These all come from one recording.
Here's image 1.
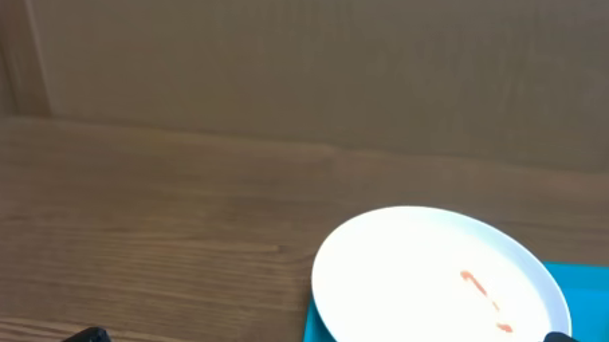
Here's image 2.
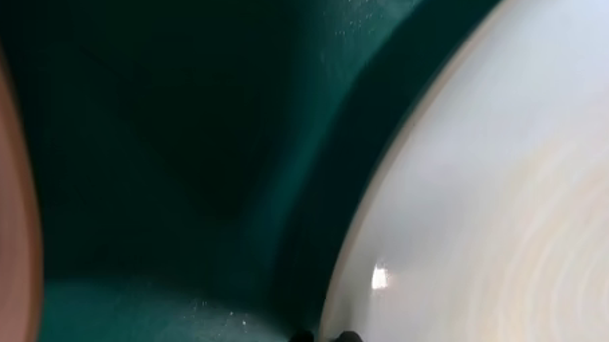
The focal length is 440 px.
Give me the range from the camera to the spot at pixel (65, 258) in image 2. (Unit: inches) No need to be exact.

3 inches

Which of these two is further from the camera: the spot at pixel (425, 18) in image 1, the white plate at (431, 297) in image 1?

the spot at pixel (425, 18) in image 1

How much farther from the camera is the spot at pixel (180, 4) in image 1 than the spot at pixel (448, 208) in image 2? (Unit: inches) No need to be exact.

19 inches

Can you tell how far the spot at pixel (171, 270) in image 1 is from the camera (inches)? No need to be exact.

14 inches

